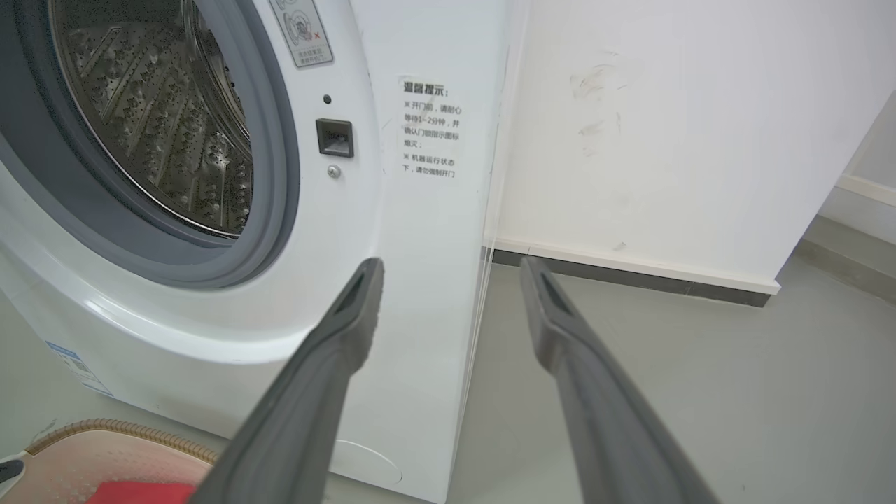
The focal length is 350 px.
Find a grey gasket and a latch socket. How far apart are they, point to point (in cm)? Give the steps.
Grey gasket: at (277, 176), depth ~ 23.4 cm
Latch socket: at (334, 138), depth ~ 21.3 cm
Offset across the image ~ 4.9 cm
Depth offset = 23.4 - 21.3 = 2.1 cm
Straight-line distance = sqrt(offset across the image**2 + depth offset**2) = sqrt(4.9**2 + 2.1**2) = 5.3 cm
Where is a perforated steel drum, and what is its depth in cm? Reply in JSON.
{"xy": [160, 126], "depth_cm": 54.0}
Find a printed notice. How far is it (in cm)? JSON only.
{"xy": [431, 130], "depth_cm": 17.7}
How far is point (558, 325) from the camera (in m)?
0.08
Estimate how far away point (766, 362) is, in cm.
67.2
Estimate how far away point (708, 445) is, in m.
0.53
